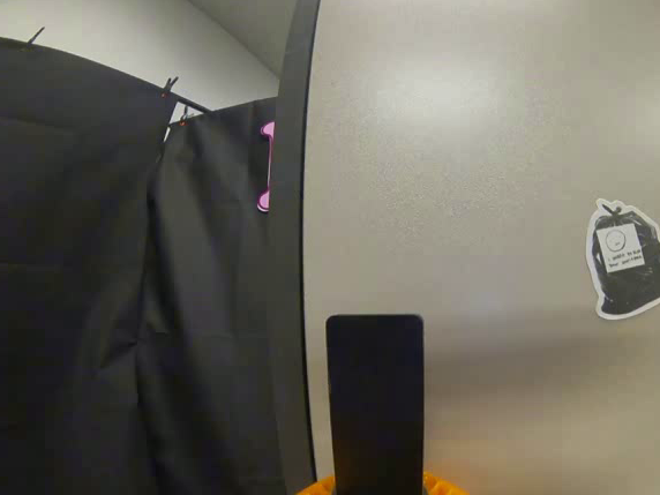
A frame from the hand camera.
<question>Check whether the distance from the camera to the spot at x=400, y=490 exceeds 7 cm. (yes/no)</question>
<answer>yes</answer>
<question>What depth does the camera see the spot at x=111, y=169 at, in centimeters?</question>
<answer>about 96.0 cm</answer>
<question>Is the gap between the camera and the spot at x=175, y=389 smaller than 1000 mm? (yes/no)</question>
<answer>yes</answer>
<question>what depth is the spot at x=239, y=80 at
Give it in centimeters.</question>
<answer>about 214.2 cm</answer>
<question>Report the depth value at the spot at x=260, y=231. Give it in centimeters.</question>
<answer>about 99.8 cm</answer>
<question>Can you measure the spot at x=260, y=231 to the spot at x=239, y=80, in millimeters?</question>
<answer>about 1697 mm</answer>
